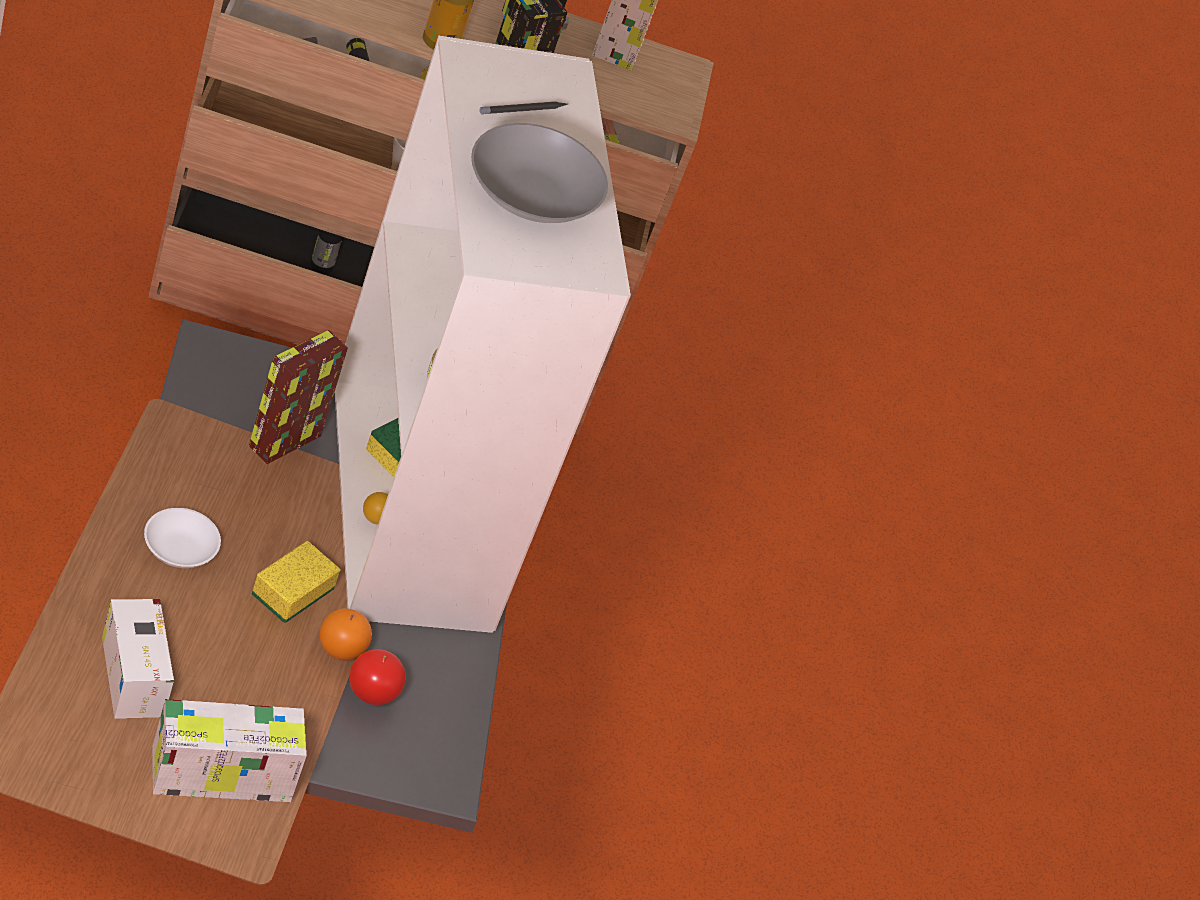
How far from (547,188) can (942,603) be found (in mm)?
1978

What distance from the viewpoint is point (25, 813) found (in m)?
3.994

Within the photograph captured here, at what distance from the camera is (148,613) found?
10.464 ft

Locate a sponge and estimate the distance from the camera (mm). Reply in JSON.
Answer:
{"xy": [295, 581], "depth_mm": 3332}

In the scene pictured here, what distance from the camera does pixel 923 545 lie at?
4.924 metres

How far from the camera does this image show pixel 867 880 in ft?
14.295

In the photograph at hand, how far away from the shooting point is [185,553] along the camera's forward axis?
3361 millimetres

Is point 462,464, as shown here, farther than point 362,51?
No

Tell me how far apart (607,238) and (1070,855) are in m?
1.908

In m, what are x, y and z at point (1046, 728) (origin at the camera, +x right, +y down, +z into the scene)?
(0.789, 0.492, 4.699)

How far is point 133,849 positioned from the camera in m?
4.004

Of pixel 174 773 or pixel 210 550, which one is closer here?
pixel 174 773

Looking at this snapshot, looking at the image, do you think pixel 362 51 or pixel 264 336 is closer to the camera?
pixel 362 51

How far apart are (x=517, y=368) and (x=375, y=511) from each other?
472 mm

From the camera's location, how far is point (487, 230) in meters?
3.001

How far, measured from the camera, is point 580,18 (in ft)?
14.769

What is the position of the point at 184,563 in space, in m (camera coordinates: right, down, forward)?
(-0.523, 0.143, 3.348)

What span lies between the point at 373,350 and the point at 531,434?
20.37 inches
